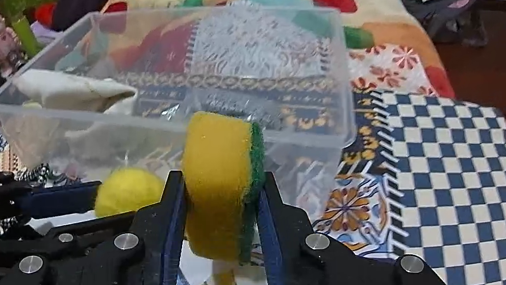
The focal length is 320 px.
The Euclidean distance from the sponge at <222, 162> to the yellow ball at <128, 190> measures 77 millimetres.
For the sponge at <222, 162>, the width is 27 millimetres.
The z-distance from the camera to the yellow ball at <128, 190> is 164 millimetres.
